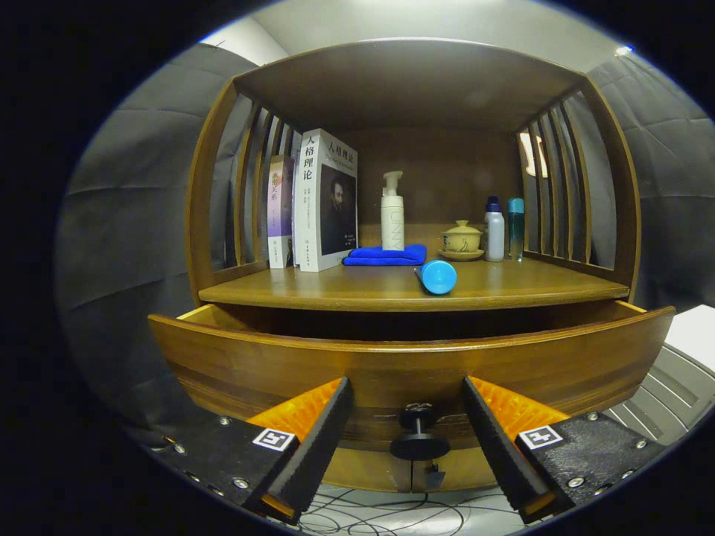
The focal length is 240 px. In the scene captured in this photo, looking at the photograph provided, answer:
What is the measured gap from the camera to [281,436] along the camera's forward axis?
0.225ft

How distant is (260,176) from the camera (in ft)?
1.281

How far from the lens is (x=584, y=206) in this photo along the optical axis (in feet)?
0.750

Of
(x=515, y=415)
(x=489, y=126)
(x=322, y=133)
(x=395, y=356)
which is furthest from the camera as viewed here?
(x=489, y=126)

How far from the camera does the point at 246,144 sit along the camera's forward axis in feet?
1.090

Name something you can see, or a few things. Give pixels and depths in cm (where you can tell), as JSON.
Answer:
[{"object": "teal bottle", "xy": [515, 223], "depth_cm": 40.6}, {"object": "saucer", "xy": [462, 256], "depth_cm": 41.2}, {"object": "wooden cabinet", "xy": [205, 186]}, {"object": "folded blue cloth", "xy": [385, 257], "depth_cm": 41.3}, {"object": "white pump bottle", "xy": [392, 212], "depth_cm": 44.5}]

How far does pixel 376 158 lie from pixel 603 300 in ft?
1.835

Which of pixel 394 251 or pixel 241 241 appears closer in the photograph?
pixel 241 241

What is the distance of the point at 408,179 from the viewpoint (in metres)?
0.530

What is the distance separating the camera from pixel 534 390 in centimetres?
11.4

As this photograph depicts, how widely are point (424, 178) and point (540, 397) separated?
0.540 m

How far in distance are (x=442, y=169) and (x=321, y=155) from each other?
11.86 inches

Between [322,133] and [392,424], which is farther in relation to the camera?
[322,133]

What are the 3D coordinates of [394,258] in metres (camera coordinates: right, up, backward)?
(0.061, 0.018, -0.405)

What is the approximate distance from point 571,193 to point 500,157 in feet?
0.875

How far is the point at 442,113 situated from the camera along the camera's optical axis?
0.410 meters

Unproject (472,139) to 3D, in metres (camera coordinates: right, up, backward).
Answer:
(0.263, 0.373, -0.474)

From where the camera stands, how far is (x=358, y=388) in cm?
13.8
